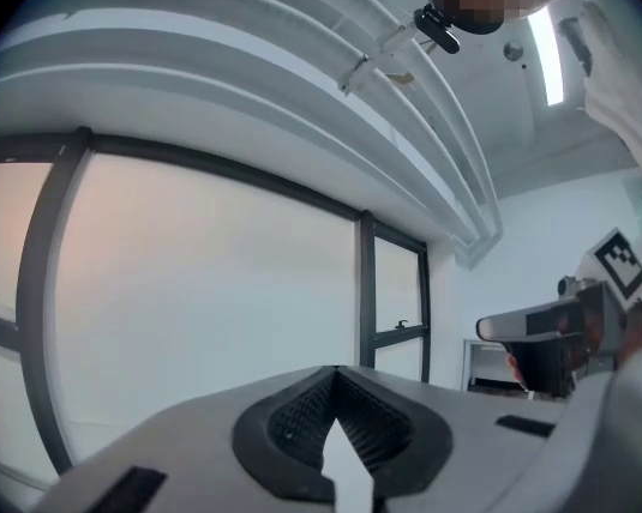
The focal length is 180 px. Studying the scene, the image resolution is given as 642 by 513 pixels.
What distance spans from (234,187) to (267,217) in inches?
8.82

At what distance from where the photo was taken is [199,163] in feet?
2.420

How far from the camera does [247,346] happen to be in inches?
28.49

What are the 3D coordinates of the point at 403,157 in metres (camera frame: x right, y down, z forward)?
(0.506, -0.632, 1.010)

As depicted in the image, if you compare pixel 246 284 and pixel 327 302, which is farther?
pixel 327 302

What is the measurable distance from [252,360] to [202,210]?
71.5 cm

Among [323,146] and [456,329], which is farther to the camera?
[456,329]

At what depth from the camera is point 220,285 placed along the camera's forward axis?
28.61 inches

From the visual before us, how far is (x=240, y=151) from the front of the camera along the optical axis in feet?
2.499

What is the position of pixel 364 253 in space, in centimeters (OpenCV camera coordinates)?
(28.7, -2.2, 118.3)

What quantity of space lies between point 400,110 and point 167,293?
1290 millimetres

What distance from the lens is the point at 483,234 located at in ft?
6.162

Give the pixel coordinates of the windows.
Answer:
(211, 293)

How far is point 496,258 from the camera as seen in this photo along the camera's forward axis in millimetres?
1796

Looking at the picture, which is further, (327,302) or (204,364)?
(327,302)

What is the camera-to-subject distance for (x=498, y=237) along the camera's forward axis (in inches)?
70.79

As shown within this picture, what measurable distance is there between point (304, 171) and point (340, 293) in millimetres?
714

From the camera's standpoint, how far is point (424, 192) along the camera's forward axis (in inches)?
51.06
